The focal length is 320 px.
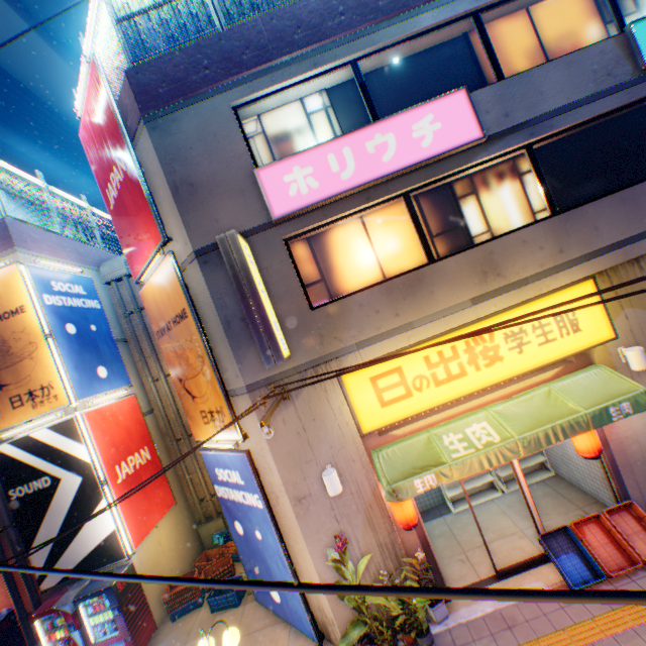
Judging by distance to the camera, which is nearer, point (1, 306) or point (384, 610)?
point (384, 610)

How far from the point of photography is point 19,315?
9.25m

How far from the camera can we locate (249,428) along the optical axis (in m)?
7.00

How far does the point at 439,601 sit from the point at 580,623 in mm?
2345

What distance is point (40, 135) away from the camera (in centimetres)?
2228

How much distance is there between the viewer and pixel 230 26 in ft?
22.5

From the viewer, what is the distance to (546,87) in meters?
6.64

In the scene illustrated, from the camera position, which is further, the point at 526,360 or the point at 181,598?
the point at 181,598

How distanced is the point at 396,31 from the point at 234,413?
343 inches

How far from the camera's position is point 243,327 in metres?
6.68

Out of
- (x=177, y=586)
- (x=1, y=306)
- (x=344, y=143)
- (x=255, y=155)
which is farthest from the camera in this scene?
(x=177, y=586)

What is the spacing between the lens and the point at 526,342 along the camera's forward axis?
6715 millimetres

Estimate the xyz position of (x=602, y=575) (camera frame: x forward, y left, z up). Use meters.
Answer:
(6.03, -5.21, -4.72)

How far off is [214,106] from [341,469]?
314 inches

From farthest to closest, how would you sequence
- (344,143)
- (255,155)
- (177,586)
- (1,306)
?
(177,586) > (1,306) > (255,155) > (344,143)

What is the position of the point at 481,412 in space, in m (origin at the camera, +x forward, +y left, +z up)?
(6.62, -3.26, -1.83)

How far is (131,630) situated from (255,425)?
7142 millimetres

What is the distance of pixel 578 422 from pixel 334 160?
675 centimetres

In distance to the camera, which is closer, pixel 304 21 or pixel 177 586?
pixel 304 21

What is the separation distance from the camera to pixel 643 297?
22.5ft

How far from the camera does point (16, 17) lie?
14.5m

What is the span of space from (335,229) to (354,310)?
6.53 feet

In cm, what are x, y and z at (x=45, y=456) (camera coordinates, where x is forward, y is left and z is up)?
(920, 789, -381)
